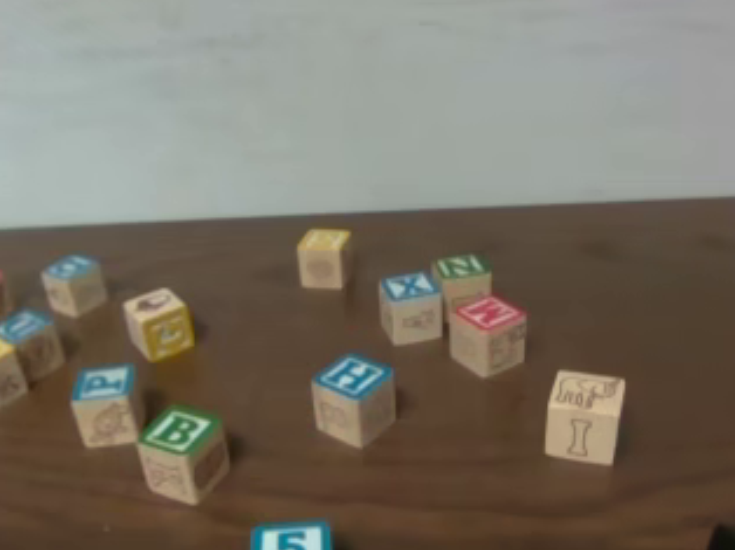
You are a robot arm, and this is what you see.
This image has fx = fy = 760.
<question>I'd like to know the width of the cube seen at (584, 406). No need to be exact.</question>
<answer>About 0.03m, judging by the image.</answer>
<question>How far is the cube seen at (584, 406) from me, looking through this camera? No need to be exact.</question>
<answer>0.33m or so.</answer>
